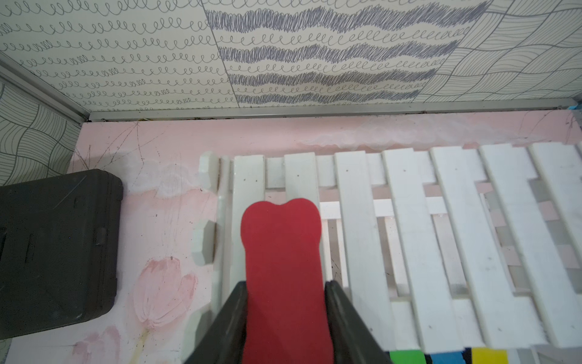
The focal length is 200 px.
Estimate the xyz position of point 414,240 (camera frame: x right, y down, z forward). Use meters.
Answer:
(0.069, 0.032, 0.111)

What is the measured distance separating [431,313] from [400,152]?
82mm

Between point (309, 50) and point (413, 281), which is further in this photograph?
point (309, 50)

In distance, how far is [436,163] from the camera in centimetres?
12.5

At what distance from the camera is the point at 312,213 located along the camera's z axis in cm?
9.4

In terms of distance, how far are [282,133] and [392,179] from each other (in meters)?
0.351

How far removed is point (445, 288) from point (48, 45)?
60.0 centimetres

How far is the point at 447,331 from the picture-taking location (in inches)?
3.83

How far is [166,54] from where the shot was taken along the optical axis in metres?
0.361

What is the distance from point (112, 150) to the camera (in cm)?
44.7

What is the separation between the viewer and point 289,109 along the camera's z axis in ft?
1.593

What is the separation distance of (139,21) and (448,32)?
48.7 centimetres

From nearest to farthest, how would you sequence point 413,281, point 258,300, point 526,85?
1. point 258,300
2. point 413,281
3. point 526,85

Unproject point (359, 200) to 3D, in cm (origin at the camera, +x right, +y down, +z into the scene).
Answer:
(4.2, 1.2, 11.8)

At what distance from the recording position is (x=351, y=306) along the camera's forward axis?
0.248 feet

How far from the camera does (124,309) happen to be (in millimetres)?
354

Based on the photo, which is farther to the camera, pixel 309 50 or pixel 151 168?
pixel 151 168
